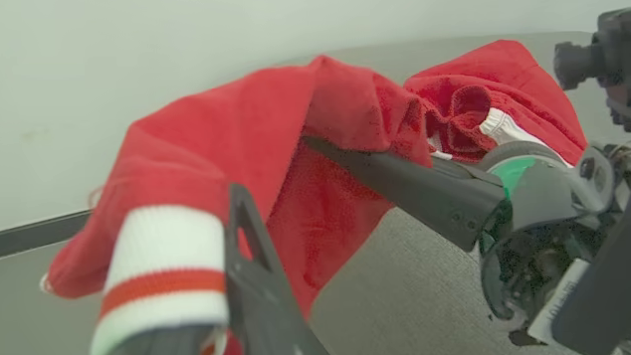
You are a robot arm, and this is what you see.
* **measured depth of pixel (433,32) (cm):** 100.4
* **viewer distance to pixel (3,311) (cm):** 58.5
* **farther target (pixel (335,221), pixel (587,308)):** pixel (335,221)
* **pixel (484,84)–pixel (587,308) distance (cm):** 36.7
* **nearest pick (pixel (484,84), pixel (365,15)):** pixel (484,84)
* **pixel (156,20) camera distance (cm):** 58.0
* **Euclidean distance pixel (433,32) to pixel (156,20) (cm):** 60.7
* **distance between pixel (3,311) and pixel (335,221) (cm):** 57.9
